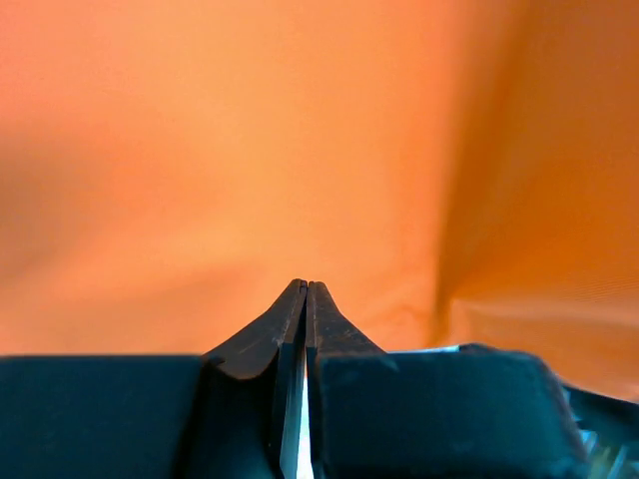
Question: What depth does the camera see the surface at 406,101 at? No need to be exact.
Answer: 224mm

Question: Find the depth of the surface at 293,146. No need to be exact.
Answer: 201mm

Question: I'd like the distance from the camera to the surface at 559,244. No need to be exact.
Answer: 248mm

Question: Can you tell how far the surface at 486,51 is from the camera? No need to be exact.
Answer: 232mm

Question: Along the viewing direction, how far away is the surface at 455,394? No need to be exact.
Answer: 32mm

